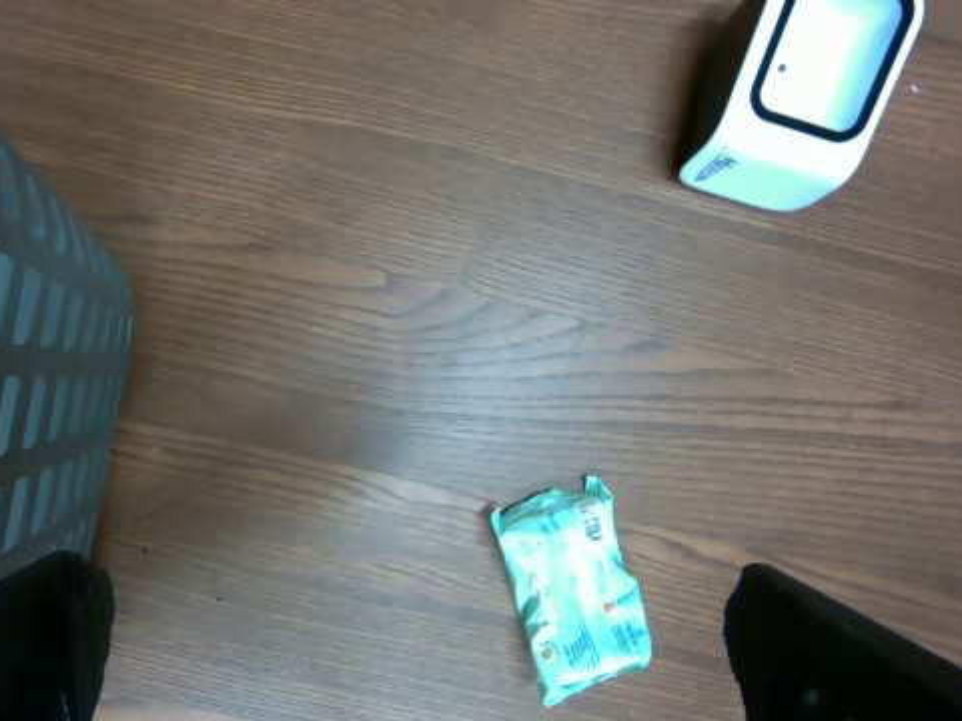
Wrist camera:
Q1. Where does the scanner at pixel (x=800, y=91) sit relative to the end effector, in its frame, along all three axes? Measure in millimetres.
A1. Right: 220 mm, up: 50 mm, forward: 326 mm.

